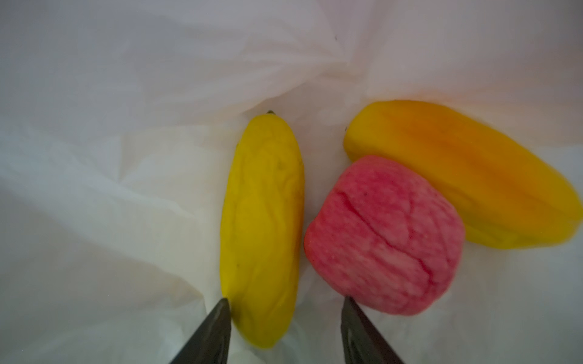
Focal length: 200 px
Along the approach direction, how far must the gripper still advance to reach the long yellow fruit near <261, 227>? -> The long yellow fruit near <261, 227> is 2.5 centimeters ahead.
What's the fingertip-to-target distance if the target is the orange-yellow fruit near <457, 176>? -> Approximately 10.9 centimeters.
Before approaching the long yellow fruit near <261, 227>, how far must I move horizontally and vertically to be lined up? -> Go 1.1 centimeters left and 2.5 centimeters up.
